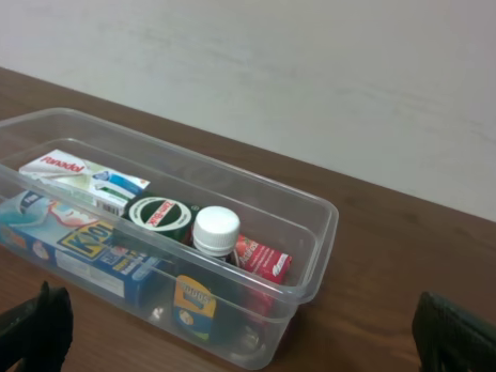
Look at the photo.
- remaining stroke from the gripper tips to the container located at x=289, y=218 (centimetres): 21.7
- distance, fingertips to the blue KOOL pack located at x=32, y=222 (centimetres): 26.8
- the container side relative to gripper (left/right): right
